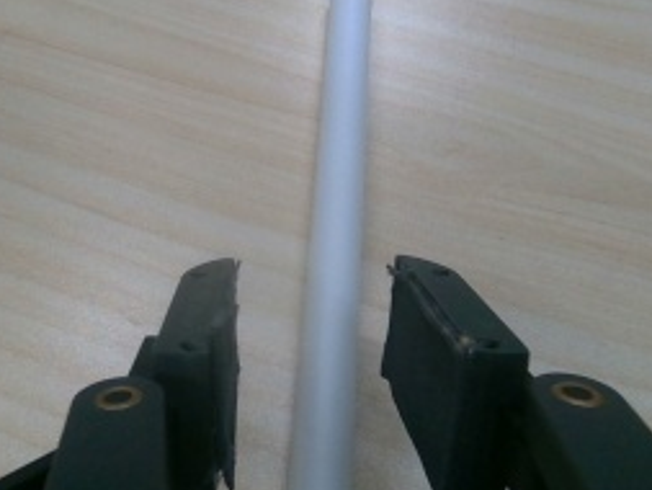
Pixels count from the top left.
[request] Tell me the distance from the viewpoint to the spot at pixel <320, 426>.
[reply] 11.6 cm
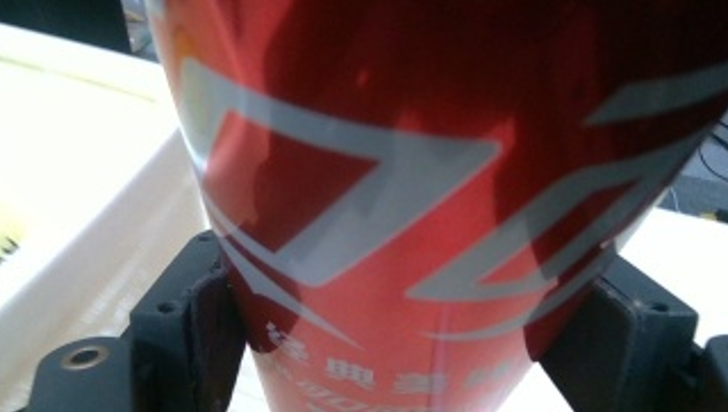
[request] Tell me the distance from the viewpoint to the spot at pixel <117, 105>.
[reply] 18.8 cm
